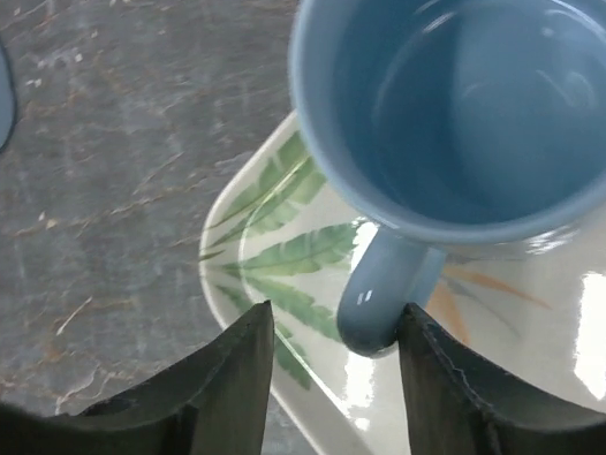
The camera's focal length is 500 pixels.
Figure out whether the light blue mug near (493, 92) lies left or right of the hand. Answer in a sentence.
It's right for the light blue mug near (493, 92).
What's the approach-axis offset to the light blue mug near (493, 92) from the fingertips? Report lengths in inches. Tell me briefly.
3.3 in more.
